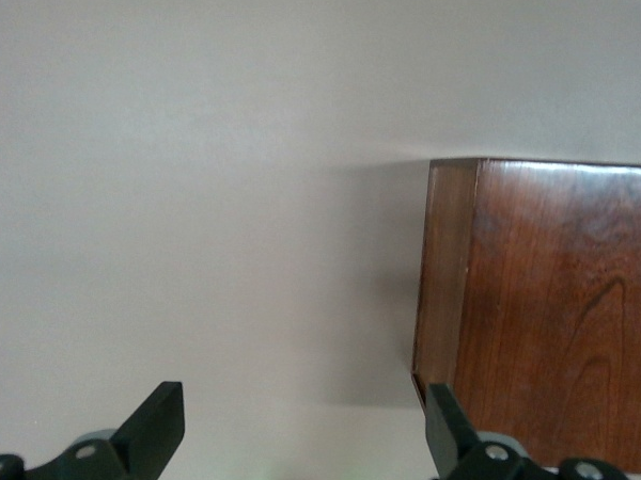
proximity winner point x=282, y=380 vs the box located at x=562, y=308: the box located at x=562, y=308
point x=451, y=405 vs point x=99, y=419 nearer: point x=451, y=405
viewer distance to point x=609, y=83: 0.58 m
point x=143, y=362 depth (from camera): 0.68 m
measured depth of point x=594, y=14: 0.56 m
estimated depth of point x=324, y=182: 0.62 m
